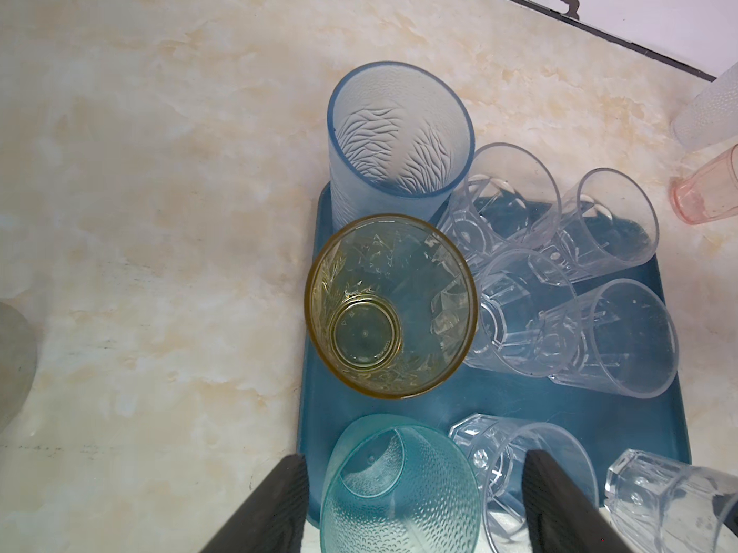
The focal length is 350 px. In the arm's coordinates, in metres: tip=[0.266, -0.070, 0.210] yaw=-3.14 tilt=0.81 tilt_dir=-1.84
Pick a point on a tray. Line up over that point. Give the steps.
Tray: pixel (503, 402)
Spot straight below the gripper: (340, 421)
Gap right in the picture ≈ 0.145 m
Gap up in the picture ≈ 0.012 m
Picture right, in the arm's axes = (cos(yaw), sin(yaw)) = (cos(-3.14), sin(-3.14)) = (-1.000, -0.002)
Picture up, in the arm's axes = (-sin(yaw), cos(yaw)) = (0.002, -1.000)
Move = gap right · picture right + gap up · picture up = 0.145 · (-1.000, -0.002) + 0.012 · (0.002, -1.000) = (-0.145, -0.012) m
New position = tip + move = (0.266, -0.070) + (-0.145, -0.012) = (0.121, -0.082) m
Length of the move = √((-0.145)² + (-0.012)²) = 0.145 m
Lined up already (within 0.02 m)? 0.145 ≥ 0.02, so no
